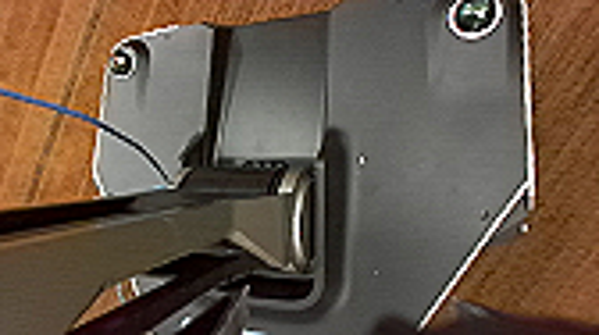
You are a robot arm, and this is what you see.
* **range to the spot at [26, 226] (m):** 0.173
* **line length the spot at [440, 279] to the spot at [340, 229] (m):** 0.125
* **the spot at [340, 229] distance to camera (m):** 0.399
